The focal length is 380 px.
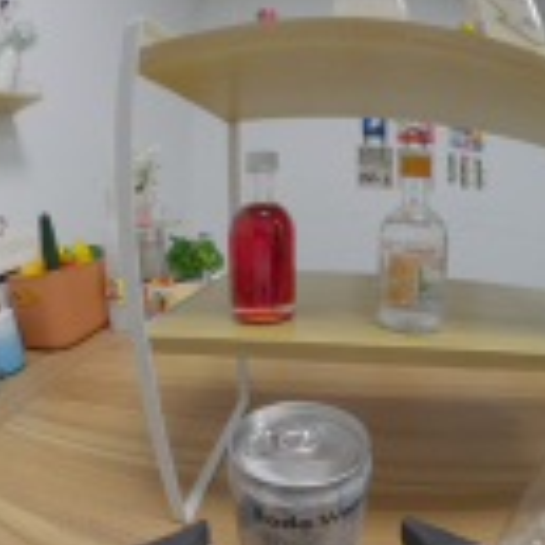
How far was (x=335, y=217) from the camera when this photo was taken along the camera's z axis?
1971mm

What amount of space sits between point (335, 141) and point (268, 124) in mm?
380

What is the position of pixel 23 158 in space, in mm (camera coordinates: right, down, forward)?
(-720, -378, 851)

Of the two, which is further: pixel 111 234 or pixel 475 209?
pixel 475 209

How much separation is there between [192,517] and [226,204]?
194.1 cm

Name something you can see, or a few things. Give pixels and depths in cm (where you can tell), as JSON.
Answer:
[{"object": "amber label", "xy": [411, 255], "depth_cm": 18.3}, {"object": "silver soda water can", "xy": [297, 517]}, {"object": "wooden counter", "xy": [57, 487], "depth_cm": 25.9}, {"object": "white shelf post", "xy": [133, 297], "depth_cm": 19.5}, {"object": "red bottle", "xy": [264, 242], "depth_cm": 20.2}]

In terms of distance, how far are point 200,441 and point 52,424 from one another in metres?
0.199

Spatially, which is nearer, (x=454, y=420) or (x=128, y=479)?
(x=128, y=479)

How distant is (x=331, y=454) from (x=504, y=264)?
2135mm

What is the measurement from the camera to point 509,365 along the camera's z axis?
0.162 m

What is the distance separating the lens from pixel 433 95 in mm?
232

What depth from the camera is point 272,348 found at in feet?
0.617

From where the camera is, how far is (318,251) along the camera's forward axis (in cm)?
202.4

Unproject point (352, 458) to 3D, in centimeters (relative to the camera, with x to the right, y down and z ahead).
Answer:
(2.6, 5.9, 10.5)

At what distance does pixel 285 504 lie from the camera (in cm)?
9.8

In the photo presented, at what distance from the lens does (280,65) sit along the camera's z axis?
0.202m

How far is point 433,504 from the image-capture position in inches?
9.30

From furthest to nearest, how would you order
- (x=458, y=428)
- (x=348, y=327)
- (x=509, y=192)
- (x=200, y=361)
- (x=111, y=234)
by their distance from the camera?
(x=509, y=192) → (x=111, y=234) → (x=200, y=361) → (x=458, y=428) → (x=348, y=327)
